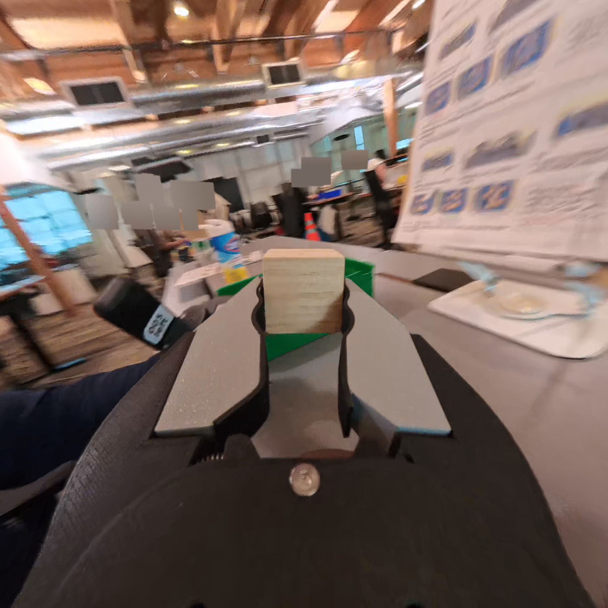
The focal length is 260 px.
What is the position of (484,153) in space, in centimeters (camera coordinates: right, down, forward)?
(23.1, -19.3, 32.7)

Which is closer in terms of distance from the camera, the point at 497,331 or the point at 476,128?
the point at 476,128

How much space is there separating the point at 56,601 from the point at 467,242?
425 mm

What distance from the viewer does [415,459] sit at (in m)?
0.057

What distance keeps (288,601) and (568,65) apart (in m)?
0.430

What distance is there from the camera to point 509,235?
30.2 cm

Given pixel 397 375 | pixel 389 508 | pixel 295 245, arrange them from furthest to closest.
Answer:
pixel 295 245
pixel 397 375
pixel 389 508

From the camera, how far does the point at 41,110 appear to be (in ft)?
10.442

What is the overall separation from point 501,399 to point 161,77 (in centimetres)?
564.0

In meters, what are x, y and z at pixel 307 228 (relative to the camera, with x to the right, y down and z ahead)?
(0.049, -1.110, 3.748)

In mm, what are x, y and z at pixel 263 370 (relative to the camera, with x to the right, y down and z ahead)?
(-12, 20, 78)

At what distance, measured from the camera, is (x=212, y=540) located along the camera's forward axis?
4.2 centimetres

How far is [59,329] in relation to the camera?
3.681 metres

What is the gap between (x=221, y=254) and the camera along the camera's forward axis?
0.878 metres

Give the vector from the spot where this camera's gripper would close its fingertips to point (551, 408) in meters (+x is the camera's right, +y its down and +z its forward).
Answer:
(0.251, 0.120, 0.106)

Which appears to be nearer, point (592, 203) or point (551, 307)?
point (592, 203)

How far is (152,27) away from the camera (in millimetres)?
3323

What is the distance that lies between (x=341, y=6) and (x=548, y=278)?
19.105 feet

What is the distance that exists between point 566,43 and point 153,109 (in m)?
5.061

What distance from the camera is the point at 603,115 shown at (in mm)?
229

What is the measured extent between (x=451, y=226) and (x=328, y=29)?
6.100 meters

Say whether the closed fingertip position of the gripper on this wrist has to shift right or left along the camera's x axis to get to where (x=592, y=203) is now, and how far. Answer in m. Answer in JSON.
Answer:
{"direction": "right", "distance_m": 0.270}

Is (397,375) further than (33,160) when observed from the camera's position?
No

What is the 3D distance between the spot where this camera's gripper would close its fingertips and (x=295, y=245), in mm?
1266

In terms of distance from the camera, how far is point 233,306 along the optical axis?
107 mm

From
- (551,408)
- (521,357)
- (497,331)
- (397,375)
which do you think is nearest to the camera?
(397,375)

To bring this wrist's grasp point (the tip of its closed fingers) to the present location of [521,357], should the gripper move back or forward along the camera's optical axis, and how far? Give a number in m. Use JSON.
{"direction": "forward", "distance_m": 0.173}
